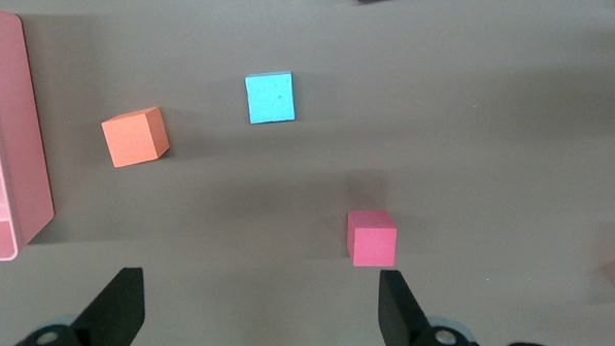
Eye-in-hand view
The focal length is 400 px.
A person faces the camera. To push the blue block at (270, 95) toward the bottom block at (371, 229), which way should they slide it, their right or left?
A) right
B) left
B)

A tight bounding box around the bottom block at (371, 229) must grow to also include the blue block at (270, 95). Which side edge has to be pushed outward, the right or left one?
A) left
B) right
A)

